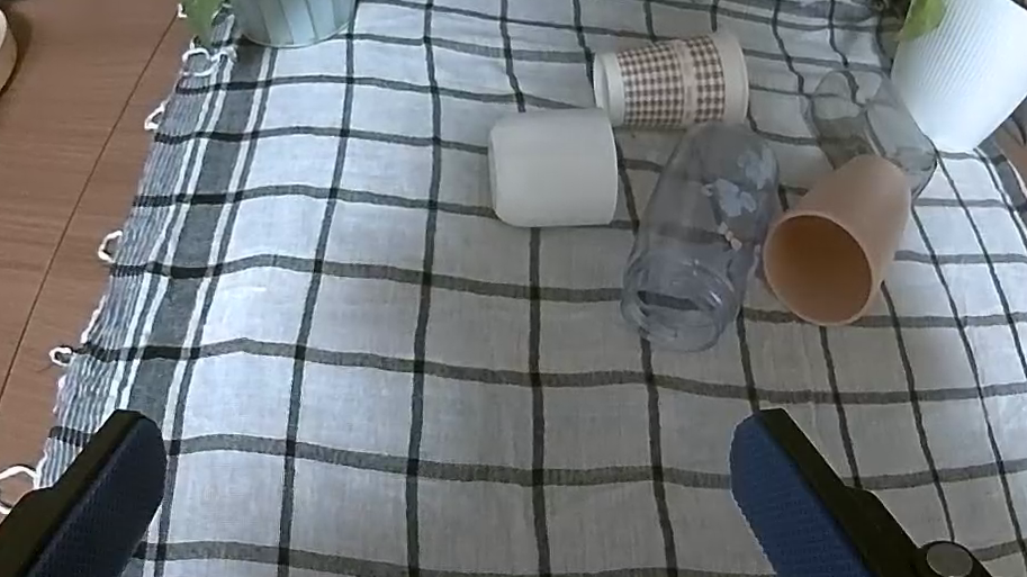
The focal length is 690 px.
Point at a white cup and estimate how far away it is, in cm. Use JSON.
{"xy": [552, 163], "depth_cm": 36.7}
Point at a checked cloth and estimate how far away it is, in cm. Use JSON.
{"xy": [446, 555], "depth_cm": 28.8}
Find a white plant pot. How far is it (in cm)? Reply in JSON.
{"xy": [971, 56], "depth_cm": 40.9}
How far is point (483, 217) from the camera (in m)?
0.41
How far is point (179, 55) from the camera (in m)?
0.51
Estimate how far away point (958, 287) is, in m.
0.39
